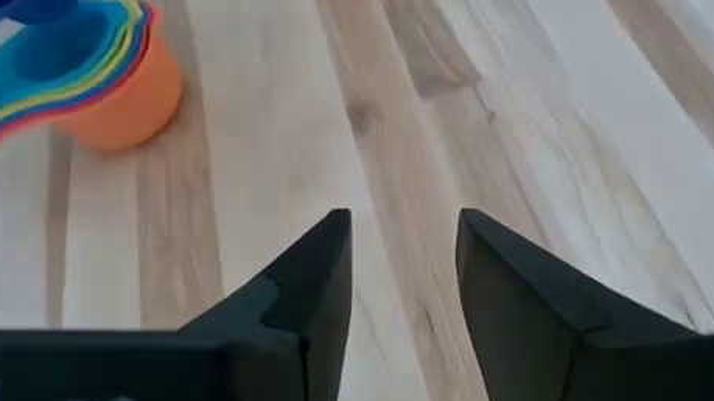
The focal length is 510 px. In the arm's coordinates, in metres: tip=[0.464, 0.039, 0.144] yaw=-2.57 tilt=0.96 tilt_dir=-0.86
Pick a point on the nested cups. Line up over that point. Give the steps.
Nested cups: pixel (64, 81)
Going straight down, the gripper lands at: (443, 365)
Error right in the image ≈ -0.181 m
Error up in the image ≈ 0.129 m
Image right, in the arm's axes = (cos(yaw), sin(yaw)) = (cos(-2.57), sin(-2.57)) = (-0.841, -0.541)
Image up, in the arm's axes = (-sin(yaw), cos(yaw)) = (0.541, -0.841)
Move = error right · image right + error up · image up = -0.181 · (-0.841, -0.541) + 0.129 · (0.541, -0.841) = (0.222, -0.011) m
Goal = tip + move = (0.464, 0.039) + (0.222, -0.011) = (0.686, 0.028) m
Distance to move = √(0.222² + (-0.011)²) = 0.222 m
Lined up already (within 0.02 m)? 0.222 ≥ 0.02, so no
